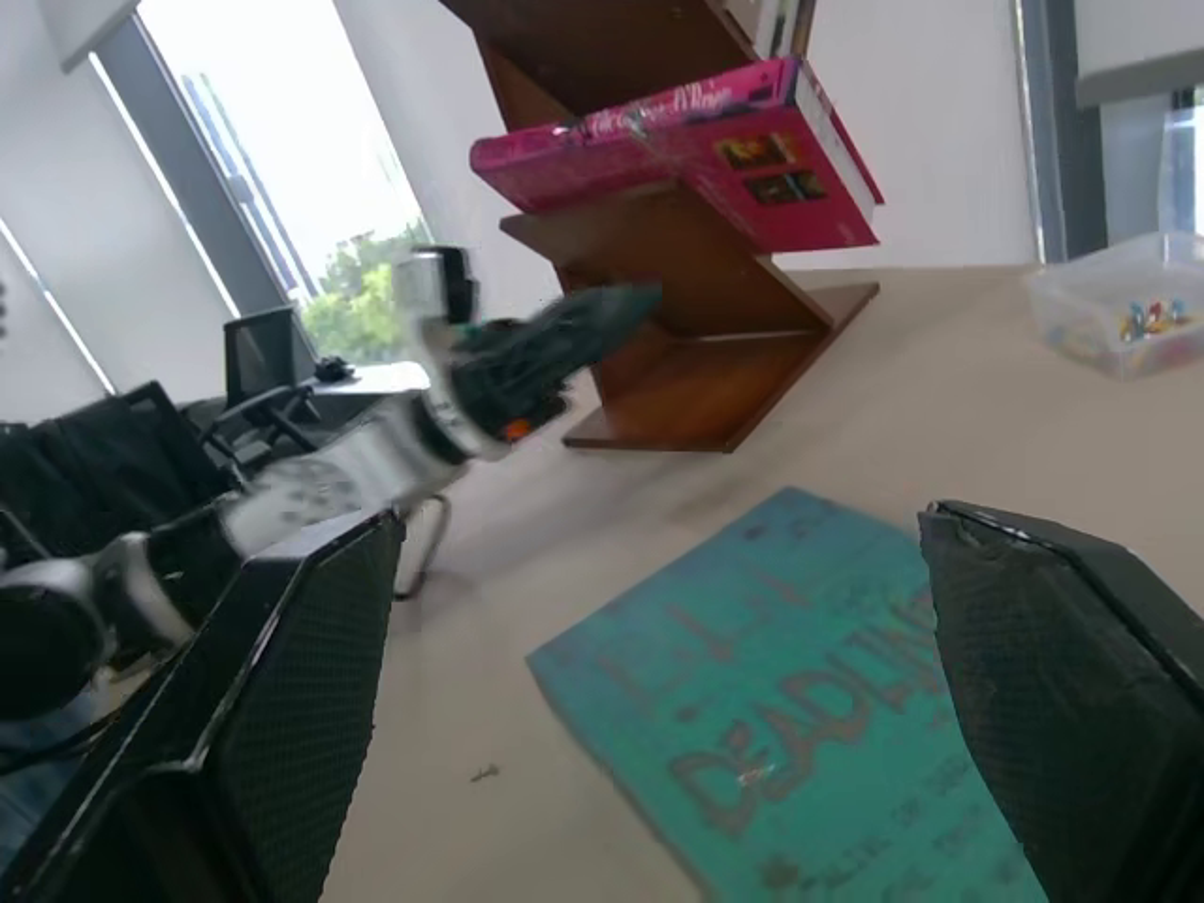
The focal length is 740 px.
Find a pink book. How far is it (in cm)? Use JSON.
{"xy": [755, 136], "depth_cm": 40.4}
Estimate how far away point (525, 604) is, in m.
0.439
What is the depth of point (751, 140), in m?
0.408
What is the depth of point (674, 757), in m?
0.269
